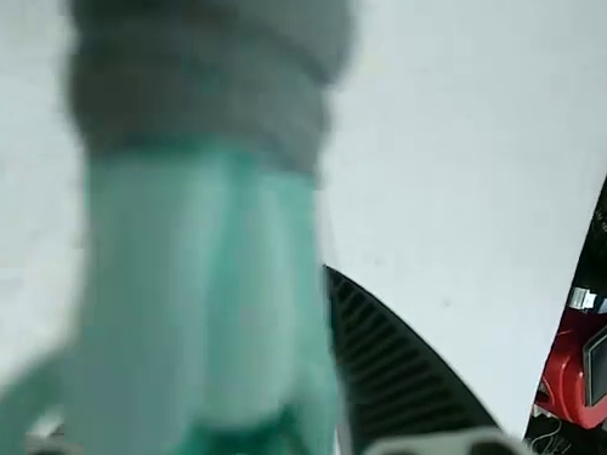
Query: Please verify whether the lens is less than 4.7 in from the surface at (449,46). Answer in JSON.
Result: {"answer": false}
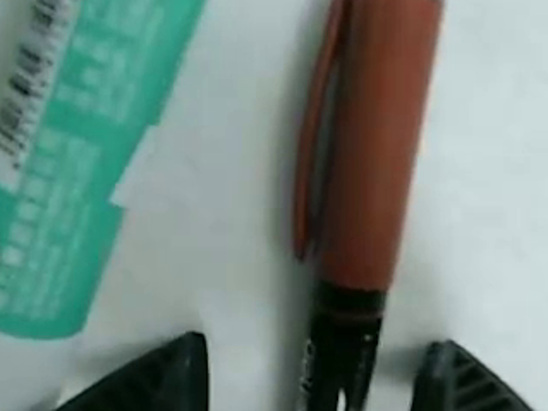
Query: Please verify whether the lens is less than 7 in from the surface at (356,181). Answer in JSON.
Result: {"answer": true}
